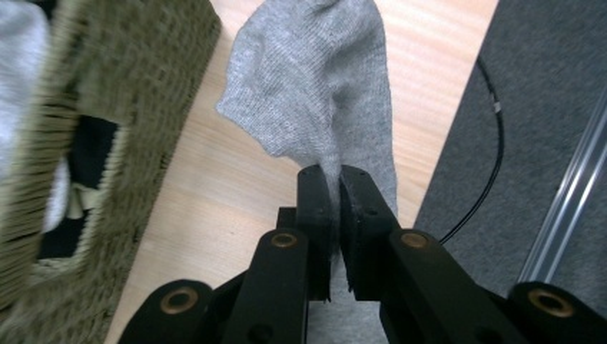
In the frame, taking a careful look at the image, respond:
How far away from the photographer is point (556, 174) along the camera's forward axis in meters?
0.870

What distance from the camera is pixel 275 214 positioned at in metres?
0.227

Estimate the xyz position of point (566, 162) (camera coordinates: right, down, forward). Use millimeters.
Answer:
(740, -25, 868)

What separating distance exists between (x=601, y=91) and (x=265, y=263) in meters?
1.174

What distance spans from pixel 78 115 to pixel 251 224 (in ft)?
0.435

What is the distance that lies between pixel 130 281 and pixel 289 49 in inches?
8.55

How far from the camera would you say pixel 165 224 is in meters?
0.227

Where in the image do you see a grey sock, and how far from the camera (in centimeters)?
(315, 86), 10.0 centimeters

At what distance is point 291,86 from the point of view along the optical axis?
104 mm

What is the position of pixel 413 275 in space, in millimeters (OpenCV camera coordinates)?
(22, 20, 61)

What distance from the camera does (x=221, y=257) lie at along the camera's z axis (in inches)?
9.00

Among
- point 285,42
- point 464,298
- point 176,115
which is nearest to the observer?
point 464,298

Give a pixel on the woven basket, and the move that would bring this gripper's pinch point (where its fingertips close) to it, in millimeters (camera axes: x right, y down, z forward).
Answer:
(129, 65), offset (-87, -55, 27)

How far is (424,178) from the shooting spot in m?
0.226

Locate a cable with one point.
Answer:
(498,152)

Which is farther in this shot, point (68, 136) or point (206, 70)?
point (206, 70)

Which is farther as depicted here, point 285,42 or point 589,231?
point 589,231

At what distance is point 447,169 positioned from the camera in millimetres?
872

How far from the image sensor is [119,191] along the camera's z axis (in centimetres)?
16.9

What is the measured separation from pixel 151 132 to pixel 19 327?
106 millimetres
